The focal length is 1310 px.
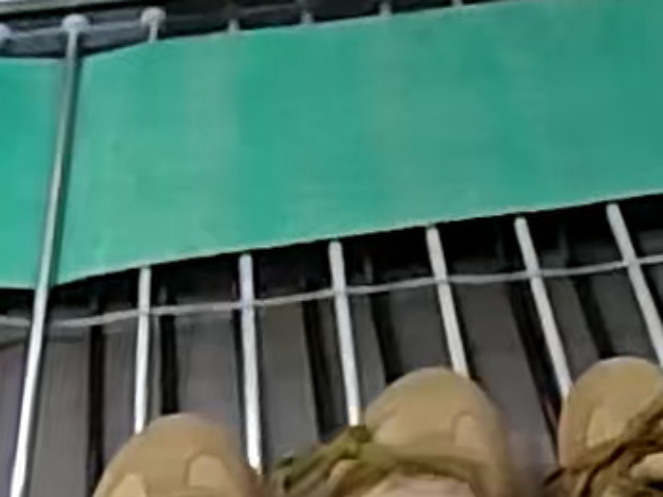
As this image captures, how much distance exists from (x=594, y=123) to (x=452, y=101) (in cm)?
11.9

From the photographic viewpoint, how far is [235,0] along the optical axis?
1190 millimetres

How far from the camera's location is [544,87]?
1.085 meters

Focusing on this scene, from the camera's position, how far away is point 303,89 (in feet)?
3.579

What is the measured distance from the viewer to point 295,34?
111.7 centimetres

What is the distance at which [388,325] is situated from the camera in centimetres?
133.0

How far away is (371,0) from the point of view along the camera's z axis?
120.9 cm

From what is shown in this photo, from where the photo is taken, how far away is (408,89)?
3.572 ft

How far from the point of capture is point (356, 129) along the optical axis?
1060mm

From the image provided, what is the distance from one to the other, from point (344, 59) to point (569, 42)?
0.653 feet

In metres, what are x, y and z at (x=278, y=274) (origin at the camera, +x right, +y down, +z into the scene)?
(-0.045, 0.022, 1.145)

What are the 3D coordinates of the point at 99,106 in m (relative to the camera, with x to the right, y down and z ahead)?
(-0.192, -0.119, 1.111)

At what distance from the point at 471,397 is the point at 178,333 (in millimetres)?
621

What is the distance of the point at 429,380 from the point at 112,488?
193 millimetres

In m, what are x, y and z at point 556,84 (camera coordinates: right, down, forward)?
(0.189, -0.138, 1.085)

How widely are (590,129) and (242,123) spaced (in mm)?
282

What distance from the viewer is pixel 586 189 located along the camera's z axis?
0.996 metres

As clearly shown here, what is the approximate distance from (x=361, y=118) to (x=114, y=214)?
0.687ft
